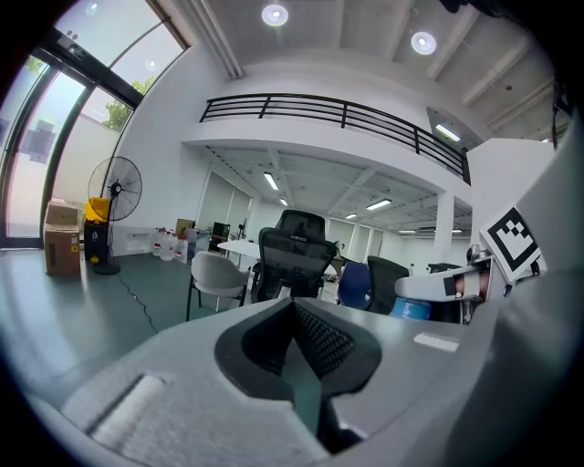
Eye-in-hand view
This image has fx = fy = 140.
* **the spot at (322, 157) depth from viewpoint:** 267 centimeters
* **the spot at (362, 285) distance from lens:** 150 centimeters
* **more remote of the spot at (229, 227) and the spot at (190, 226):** the spot at (229, 227)
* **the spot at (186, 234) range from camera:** 296 centimeters
